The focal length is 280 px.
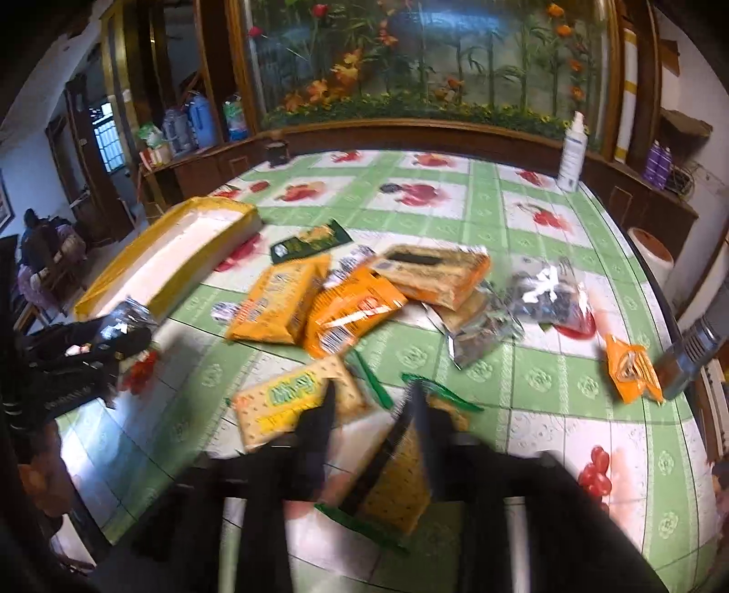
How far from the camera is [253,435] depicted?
0.517 feet

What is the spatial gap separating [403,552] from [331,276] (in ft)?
0.772

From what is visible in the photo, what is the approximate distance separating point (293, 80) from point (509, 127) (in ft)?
3.534

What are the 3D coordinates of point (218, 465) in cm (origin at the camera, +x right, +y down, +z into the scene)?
(-4.6, 4.5, 6.6)

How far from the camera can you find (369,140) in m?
1.132

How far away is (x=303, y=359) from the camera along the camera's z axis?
0.722 ft

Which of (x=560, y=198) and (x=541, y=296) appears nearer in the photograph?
(x=541, y=296)

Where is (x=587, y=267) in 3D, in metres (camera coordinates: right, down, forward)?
(0.272, -0.060, 0.275)

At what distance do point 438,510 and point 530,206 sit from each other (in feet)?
1.435

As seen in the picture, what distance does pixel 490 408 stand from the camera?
17.9cm

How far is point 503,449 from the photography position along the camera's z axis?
15.7 cm

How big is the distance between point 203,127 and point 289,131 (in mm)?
622

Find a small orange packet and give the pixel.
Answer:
(630, 370)

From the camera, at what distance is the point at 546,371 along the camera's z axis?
0.628ft

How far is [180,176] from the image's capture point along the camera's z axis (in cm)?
132.1

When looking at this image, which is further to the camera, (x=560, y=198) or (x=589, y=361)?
(x=560, y=198)

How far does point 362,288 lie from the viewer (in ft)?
0.754

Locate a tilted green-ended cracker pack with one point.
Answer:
(401,475)
